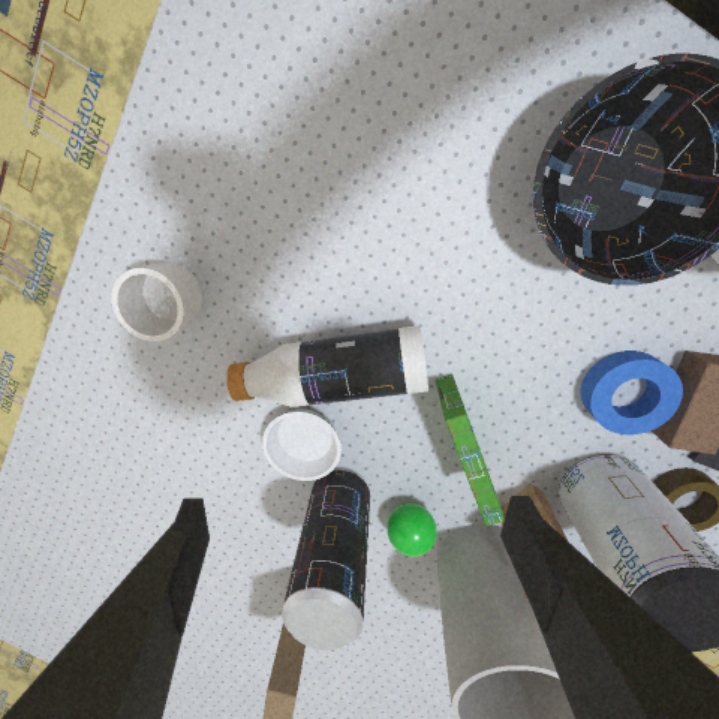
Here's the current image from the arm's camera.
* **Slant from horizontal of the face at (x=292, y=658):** 90°
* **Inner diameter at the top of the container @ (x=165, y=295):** 45 mm
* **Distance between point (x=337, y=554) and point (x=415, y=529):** 91 mm
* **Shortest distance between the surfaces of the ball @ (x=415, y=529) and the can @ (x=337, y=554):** 18 mm
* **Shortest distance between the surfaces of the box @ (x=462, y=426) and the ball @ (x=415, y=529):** 47 mm
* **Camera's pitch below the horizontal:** 69°
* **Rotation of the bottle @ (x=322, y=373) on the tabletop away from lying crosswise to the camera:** 9°
